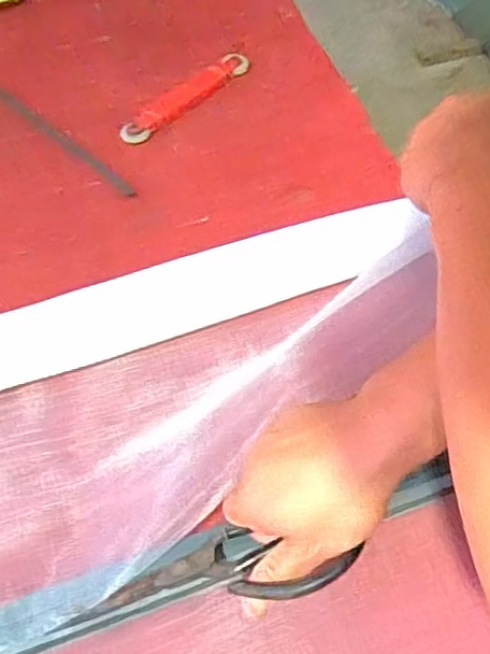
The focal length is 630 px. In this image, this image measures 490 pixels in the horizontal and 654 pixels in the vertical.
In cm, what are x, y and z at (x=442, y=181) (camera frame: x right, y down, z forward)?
(10.9, -8.1, 34.5)

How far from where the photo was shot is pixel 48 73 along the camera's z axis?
80.4 cm

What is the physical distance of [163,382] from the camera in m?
0.560

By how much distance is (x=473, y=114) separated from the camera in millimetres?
393

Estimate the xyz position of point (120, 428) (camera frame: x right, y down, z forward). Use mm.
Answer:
(-102, 84, 530)

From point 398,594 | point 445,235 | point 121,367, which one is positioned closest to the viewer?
point 445,235

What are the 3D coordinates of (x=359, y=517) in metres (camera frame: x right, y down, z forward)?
(0.070, 0.116, 0.377)

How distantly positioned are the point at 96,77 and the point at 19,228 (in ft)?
0.787

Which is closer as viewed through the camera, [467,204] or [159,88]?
[467,204]

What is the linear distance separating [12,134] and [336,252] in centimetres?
41.3

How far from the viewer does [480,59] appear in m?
2.266

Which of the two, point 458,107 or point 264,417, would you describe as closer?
point 458,107

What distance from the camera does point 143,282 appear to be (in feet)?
1.906

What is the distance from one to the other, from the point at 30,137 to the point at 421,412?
0.587 metres

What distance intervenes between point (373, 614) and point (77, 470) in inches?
9.80

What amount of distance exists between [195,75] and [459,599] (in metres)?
0.653

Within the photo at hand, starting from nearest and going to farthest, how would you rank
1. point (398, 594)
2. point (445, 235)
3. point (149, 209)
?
point (445, 235), point (398, 594), point (149, 209)

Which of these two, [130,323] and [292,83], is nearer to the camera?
[130,323]

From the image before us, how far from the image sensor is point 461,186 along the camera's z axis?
1.086 feet

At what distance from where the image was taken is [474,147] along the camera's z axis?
358mm

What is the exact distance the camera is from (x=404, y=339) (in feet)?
1.558

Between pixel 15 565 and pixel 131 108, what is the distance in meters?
0.522

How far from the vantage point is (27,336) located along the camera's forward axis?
56.9cm
